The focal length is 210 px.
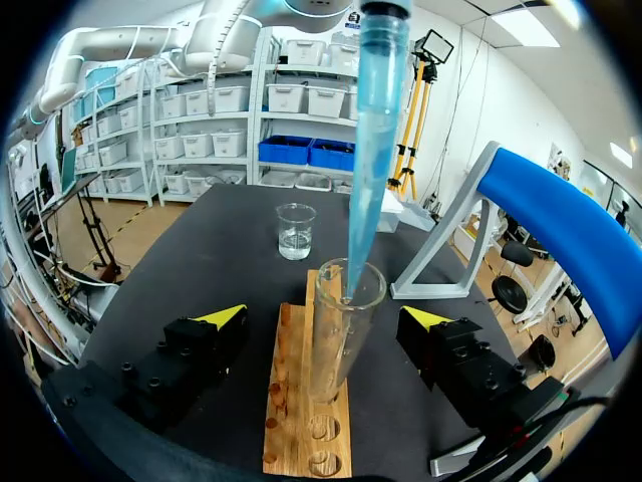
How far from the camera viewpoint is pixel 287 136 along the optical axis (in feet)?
6.54

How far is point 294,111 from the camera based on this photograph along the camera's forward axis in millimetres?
1438

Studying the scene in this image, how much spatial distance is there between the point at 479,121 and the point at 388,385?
295.1 centimetres

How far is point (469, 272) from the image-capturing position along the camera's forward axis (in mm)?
306

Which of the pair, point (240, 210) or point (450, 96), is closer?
point (240, 210)

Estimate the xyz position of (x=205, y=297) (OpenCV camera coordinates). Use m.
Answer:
(-0.180, 0.094, 0.271)

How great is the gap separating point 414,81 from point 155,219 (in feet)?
9.31

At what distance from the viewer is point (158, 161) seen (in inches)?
62.39

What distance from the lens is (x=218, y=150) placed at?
1.64 m

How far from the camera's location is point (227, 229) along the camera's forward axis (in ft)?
1.38

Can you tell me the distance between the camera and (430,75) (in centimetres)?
123.5

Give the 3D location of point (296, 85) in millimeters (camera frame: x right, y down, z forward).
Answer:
(-214, -1104, 1279)

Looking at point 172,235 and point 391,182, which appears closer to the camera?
point 172,235

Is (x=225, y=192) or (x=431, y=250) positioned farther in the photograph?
(x=225, y=192)

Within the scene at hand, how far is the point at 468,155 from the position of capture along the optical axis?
2.10 m

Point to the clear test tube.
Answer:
(339, 331)

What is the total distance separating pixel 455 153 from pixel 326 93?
1.78 metres

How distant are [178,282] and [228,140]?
1.70 m
